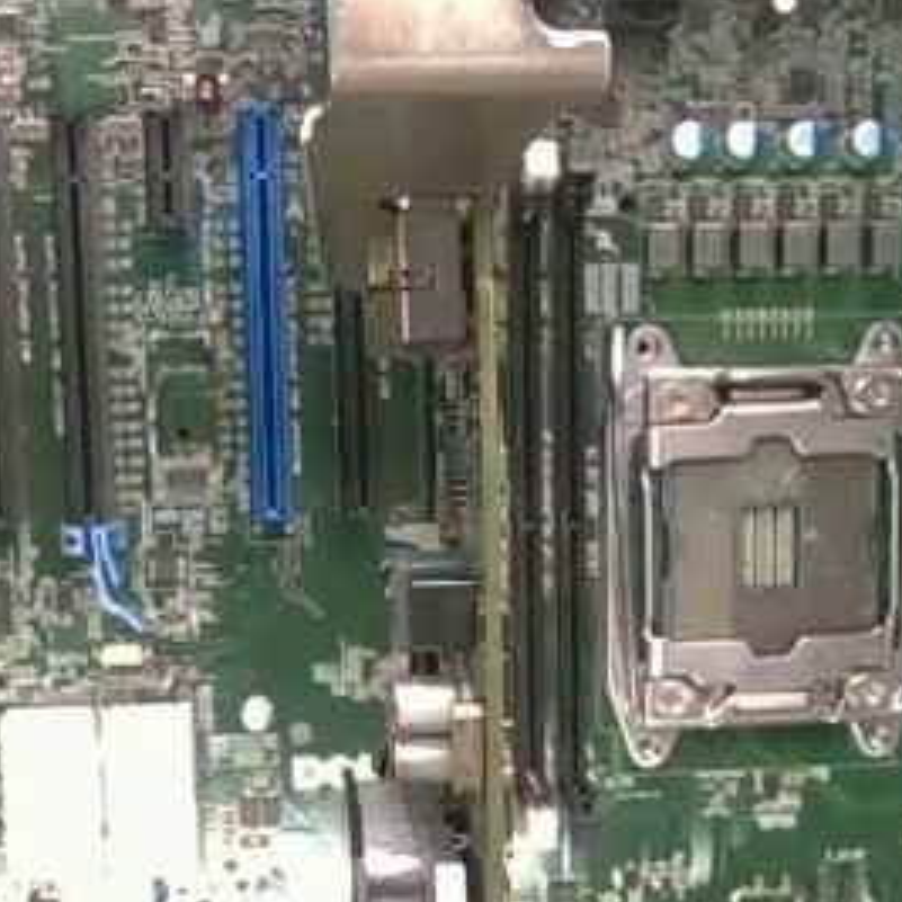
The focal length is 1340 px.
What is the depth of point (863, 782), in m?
0.32
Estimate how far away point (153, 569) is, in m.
0.31
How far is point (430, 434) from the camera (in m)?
0.30
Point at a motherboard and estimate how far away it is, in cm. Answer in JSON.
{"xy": [150, 518], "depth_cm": 30.6}
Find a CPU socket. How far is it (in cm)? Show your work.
Location: (768, 518)
Endpoints: (765, 366), (765, 724)
Size in the image = 724 - 366 = 358 px
Actual size: about 8.4 cm
Depth = focal length * actual size / size in the image = 1340 * 8.4 / 358 = 31.4 cm
